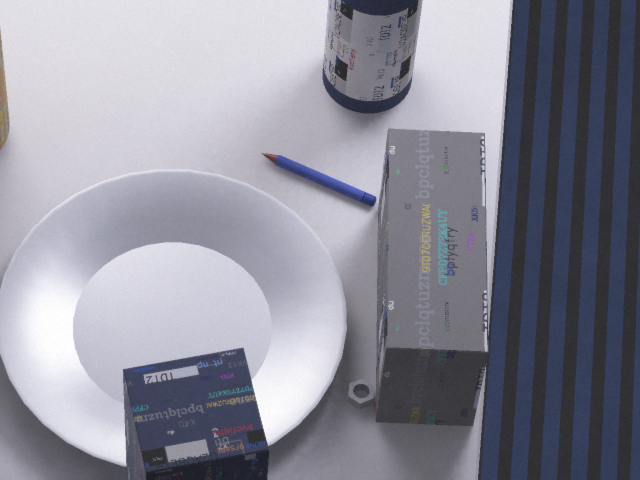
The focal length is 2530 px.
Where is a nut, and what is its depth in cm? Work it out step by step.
Pixel: (360, 401)
Edges: (361, 379), (361, 408)
Apparent span = 408 − 379 = 29 px
Physical span ≈ 1.9 cm
Depth = focal length × physical span / apparent span = 2530 × 1.9 / 29 = 165.8 cm
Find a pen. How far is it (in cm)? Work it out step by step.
Pixel: (322, 179)
Edges: (261, 152), (375, 202)
Apparent span = √((375 − 261)² + (202 − 152)²) = 124 px
Physical span ≈ 8.7 cm
Depth = focal length × physical span / apparent span = 2530 × 8.7 / 124 = 177.5 cm
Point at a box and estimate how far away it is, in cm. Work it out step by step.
Pixel: (431, 278)
Edges: (431, 424), (434, 131)
Apparent span = √((434 − 431)² + (424 − 131)²) = 293 px
Physical span ≈ 18.8 cm
Depth = focal length × physical span / apparent span = 2530 × 18.8 / 293 = 162.3 cm
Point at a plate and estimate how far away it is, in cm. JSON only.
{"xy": [167, 300], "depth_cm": 165.8}
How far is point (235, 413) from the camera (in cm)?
139.9
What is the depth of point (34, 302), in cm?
164.2
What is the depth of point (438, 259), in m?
1.58
